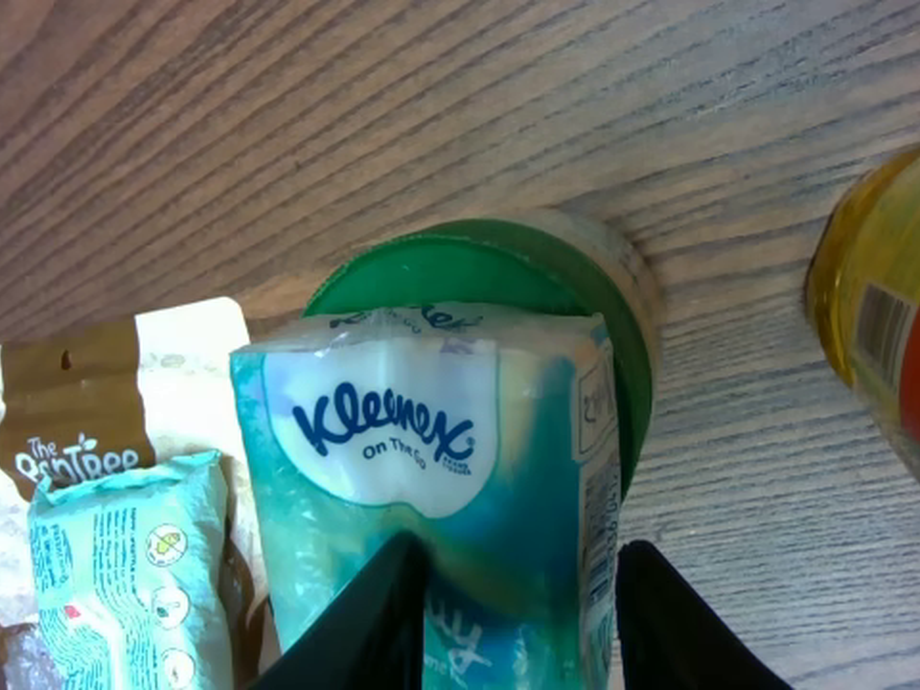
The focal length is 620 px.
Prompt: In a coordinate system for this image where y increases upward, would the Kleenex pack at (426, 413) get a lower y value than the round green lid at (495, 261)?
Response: yes

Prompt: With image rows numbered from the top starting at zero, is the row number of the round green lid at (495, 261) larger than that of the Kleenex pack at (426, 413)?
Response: no

